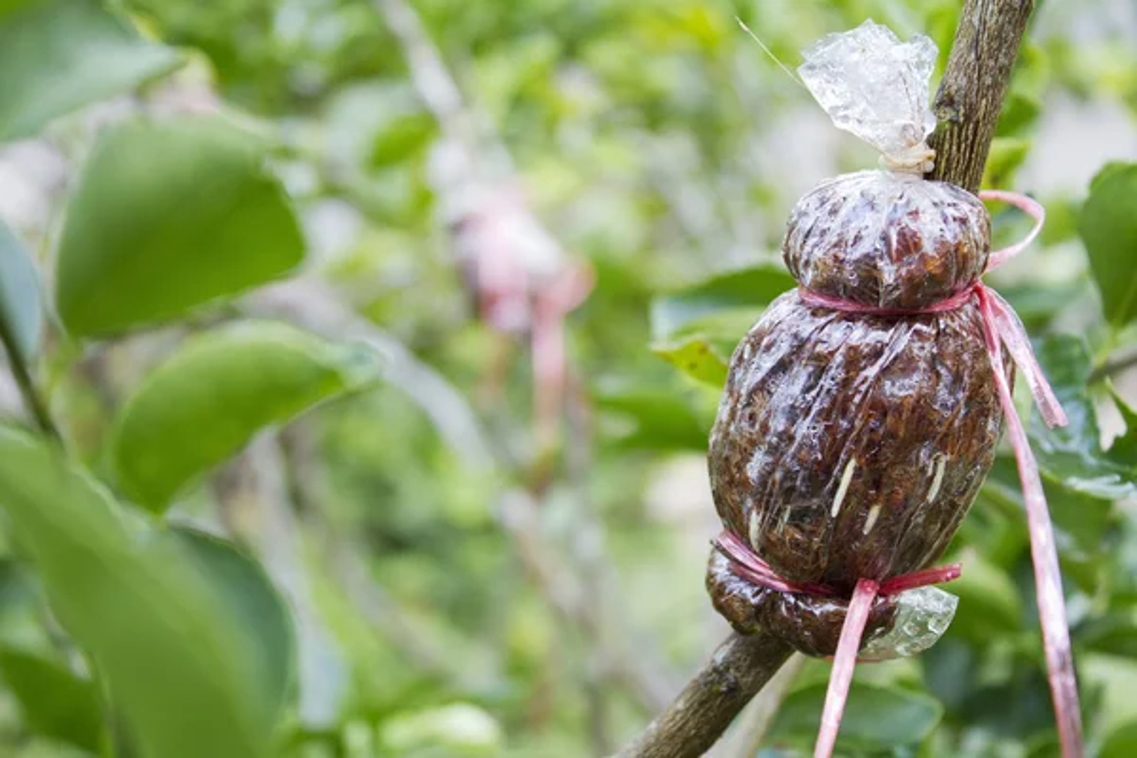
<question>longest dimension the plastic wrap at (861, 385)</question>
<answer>roughly 14.2 centimeters</answer>
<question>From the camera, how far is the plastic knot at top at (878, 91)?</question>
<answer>roughly 42.7 centimeters</answer>
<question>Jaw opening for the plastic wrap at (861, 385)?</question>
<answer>roughly 6.1 centimeters</answer>
